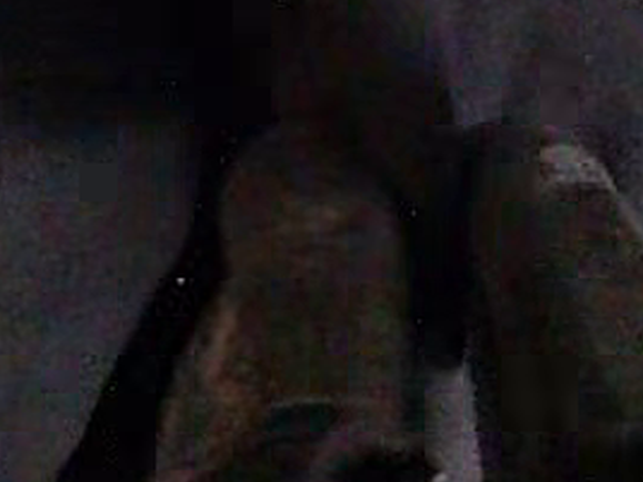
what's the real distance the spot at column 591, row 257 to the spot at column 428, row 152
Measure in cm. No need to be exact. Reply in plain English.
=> The spot at column 428, row 152 lies at a distance from the spot at column 591, row 257 of about 2cm.
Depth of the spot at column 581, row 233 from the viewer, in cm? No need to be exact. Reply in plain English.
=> The camera sees the spot at column 581, row 233 at a depth of 7cm.
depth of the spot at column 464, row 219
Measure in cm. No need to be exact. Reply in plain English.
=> The depth of the spot at column 464, row 219 is 8cm.
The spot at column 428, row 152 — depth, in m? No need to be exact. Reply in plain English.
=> The spot at column 428, row 152 lies at roughly 0.08m from the camera.
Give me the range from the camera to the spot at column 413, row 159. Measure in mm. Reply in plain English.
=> Seen from the camera, the spot at column 413, row 159 lies at a depth of 83mm.
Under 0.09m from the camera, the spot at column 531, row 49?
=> No.
